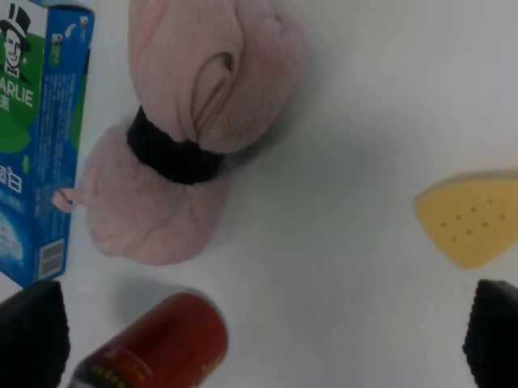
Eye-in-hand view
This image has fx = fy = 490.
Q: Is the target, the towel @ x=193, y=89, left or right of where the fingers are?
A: I'd say left.
